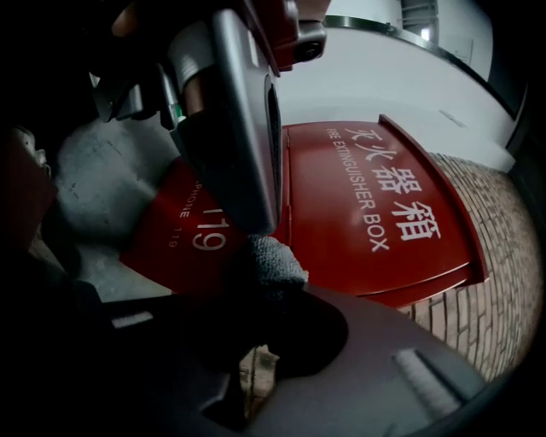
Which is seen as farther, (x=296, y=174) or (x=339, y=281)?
(x=296, y=174)

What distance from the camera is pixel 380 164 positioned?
142mm

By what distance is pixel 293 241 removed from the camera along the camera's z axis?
0.396 feet

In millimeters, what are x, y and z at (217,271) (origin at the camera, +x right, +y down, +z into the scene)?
(-54, 59, 121)

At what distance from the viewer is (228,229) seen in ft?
0.479

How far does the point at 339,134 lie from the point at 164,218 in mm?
347

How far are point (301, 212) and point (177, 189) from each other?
0.809 feet

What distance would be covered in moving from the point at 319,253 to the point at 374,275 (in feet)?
0.168

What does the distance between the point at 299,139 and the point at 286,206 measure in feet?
0.490

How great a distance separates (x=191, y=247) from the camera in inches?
5.67

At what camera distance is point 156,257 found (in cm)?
14.9

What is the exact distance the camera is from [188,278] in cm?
12.3

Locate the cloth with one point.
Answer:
(271, 259)

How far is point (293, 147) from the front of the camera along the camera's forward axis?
202 mm

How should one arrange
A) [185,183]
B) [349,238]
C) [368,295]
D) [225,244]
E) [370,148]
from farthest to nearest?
[185,183], [370,148], [225,244], [349,238], [368,295]

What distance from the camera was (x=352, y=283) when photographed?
0.088m

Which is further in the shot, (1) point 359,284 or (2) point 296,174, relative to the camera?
(2) point 296,174

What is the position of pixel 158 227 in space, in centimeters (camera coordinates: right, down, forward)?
(-19.4, 2.3, 18.2)
